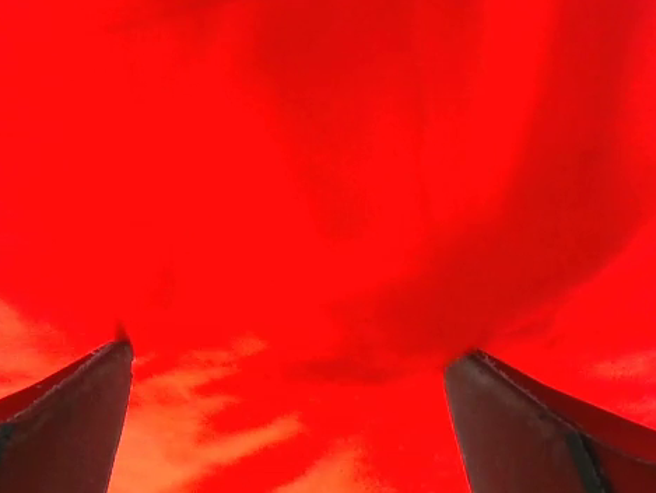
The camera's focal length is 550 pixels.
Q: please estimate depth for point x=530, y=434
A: Around 3.9 inches.
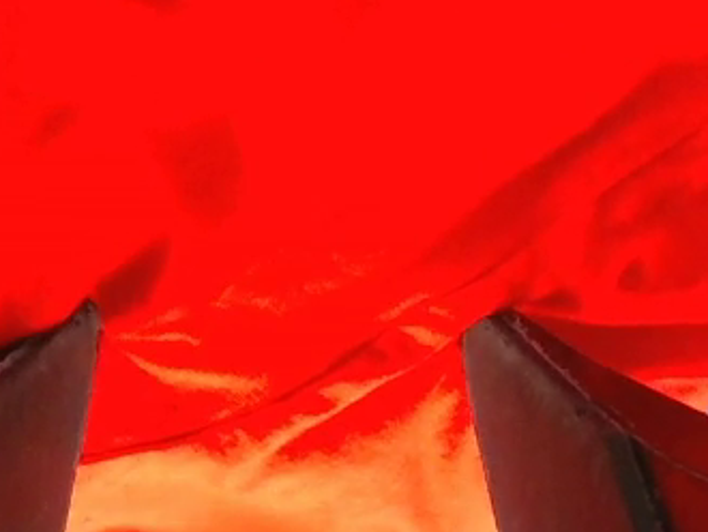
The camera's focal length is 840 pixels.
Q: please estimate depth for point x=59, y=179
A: Around 4.7 inches.
